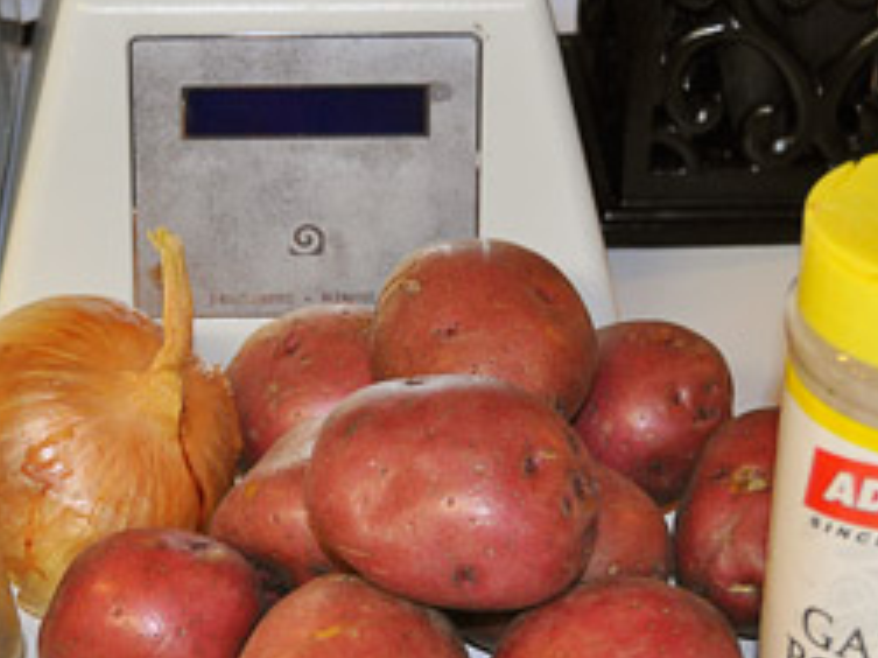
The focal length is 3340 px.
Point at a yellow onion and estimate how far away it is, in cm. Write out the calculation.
Position in the image: (99, 425)
Endpoints: (19, 603), (180, 239)
Apparent size = √((180 - 19)² + (603 - 239)²) = 398 px
Physical size ≈ 10.7 cm
Distance = focal length × physical size / apparent size = 3340 × 10.7 / 398 = 89.8 cm
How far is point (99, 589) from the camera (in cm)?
85.4
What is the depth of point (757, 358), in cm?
102.0
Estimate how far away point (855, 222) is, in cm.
77.4
